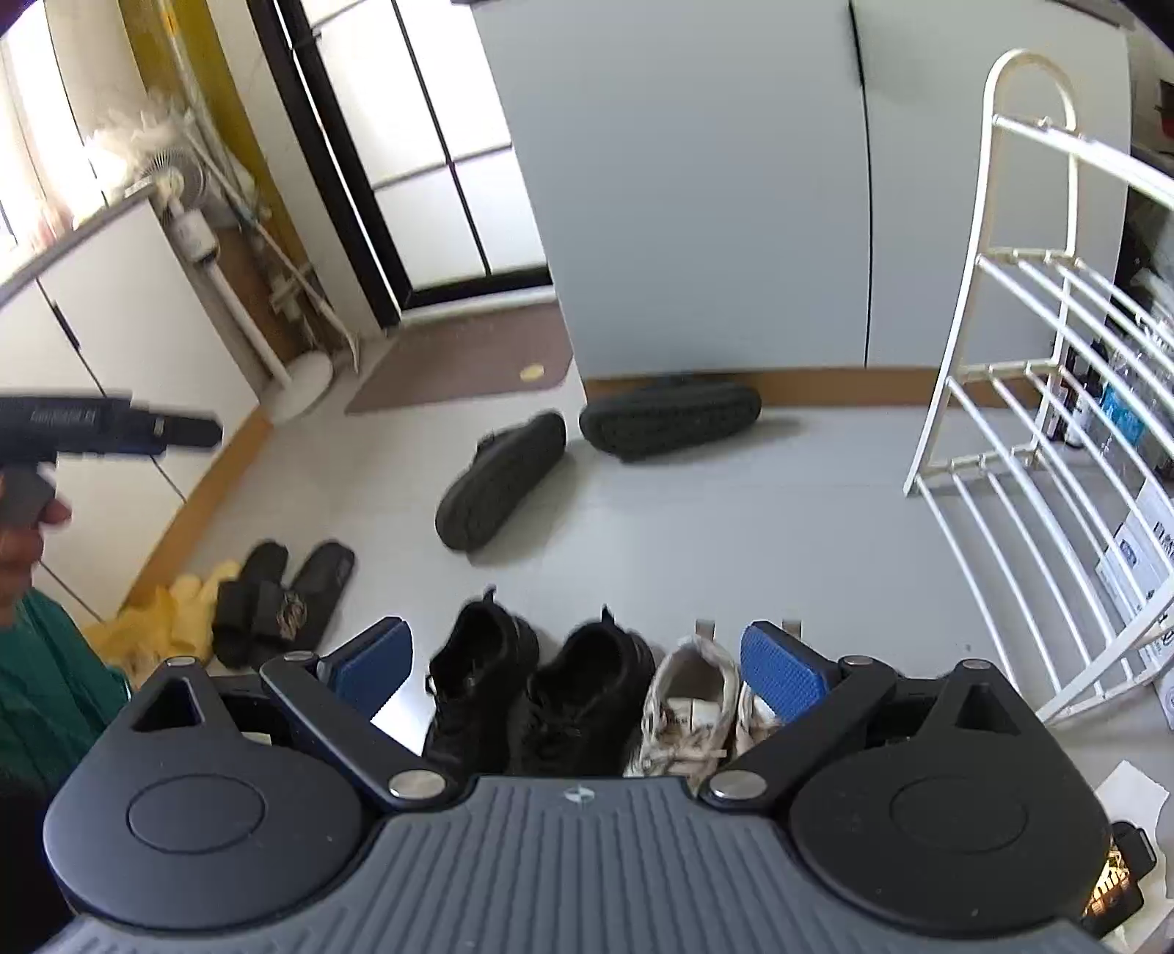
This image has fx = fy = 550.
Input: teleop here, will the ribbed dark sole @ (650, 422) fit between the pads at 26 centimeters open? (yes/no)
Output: Yes.
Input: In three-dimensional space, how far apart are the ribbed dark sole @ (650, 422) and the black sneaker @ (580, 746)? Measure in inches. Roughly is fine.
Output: Straight line: 20 inches.
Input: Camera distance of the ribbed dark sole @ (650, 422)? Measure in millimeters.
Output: Somewhere near 847 millimeters.
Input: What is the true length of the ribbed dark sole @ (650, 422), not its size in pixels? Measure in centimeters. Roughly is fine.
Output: My estimate is 29 centimeters.
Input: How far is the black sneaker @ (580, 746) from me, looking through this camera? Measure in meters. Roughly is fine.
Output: Maybe 0.51 meters.
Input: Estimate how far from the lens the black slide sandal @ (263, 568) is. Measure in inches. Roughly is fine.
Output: 35 inches, roughly.
